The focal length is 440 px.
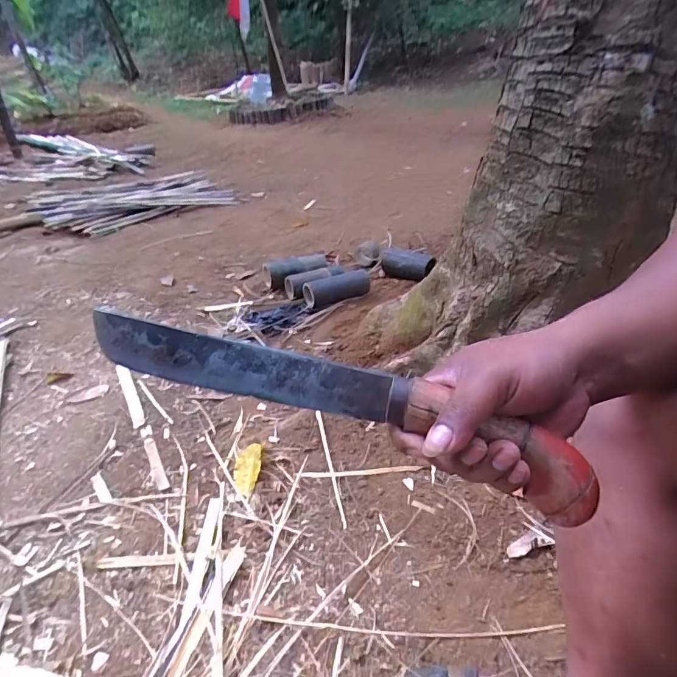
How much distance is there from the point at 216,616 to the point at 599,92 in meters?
1.002

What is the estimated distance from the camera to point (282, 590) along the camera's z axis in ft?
2.282

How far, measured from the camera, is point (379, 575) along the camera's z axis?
2.271ft

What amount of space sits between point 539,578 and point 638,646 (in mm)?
328

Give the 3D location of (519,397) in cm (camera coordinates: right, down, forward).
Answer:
(10.6, 3.4, 25.9)

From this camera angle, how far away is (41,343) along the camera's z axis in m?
1.362

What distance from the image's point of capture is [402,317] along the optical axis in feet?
4.207

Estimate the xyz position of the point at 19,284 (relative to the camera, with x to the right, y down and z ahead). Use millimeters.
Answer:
(-1306, -223, 1806)

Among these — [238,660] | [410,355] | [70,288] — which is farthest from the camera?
[70,288]

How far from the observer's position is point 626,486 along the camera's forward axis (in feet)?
1.176

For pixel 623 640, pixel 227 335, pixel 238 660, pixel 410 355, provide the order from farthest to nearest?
pixel 227 335 → pixel 410 355 → pixel 238 660 → pixel 623 640

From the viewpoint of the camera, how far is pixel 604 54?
0.704 meters

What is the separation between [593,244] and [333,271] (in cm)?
101.6

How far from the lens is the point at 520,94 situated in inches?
32.69

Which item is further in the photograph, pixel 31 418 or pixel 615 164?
pixel 31 418

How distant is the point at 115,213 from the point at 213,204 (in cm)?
55.3

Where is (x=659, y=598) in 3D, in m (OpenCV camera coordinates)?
(0.255, 0.207, 0.350)

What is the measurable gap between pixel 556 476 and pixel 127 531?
2.558 feet

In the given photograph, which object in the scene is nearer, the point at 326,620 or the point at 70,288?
the point at 326,620

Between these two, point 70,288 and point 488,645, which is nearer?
point 488,645

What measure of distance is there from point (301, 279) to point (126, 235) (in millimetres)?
1206

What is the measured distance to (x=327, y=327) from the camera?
152.3 cm

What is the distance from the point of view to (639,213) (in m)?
0.787
